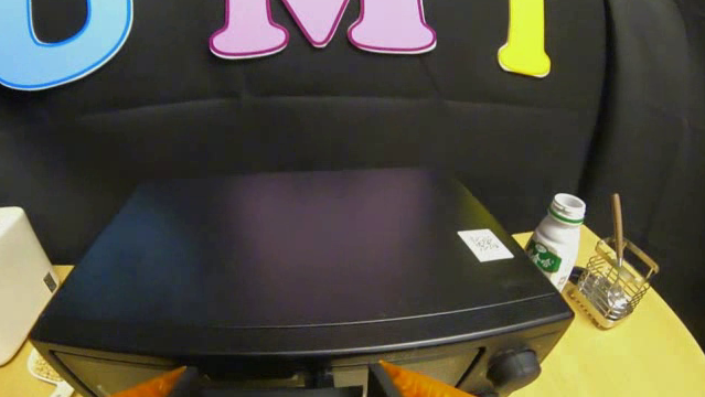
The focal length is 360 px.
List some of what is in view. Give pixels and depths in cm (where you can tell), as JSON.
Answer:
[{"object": "wooden table", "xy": [653, 382]}, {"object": "control knob", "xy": [514, 365], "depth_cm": 17.7}, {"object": "small wire basket", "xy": [608, 286]}, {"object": "green label", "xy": [547, 254], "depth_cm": 34.5}, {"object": "black toaster oven", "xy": [299, 266], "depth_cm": 20.3}]

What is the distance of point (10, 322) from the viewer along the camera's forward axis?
269 mm

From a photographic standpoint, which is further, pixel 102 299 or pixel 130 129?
pixel 130 129

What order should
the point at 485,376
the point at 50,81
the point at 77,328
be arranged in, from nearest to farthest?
the point at 77,328 → the point at 485,376 → the point at 50,81

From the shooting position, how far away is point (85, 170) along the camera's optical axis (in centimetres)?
47.4

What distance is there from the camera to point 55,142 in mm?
433

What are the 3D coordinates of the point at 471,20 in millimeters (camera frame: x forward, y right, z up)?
(556, 230, 366)

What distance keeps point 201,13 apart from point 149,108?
18.5cm

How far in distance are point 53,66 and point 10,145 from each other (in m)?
0.177

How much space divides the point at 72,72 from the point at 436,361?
1.985ft

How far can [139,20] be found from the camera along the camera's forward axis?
1.311ft

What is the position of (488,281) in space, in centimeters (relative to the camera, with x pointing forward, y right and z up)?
(19.7, 8.1, -5.4)

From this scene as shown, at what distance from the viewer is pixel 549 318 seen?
17.0cm

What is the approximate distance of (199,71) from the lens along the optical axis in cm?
47.1

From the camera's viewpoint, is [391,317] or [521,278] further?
[521,278]

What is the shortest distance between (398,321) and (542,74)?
72.8 cm

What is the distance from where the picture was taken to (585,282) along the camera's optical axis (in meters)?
0.436

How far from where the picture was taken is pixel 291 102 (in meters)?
0.540
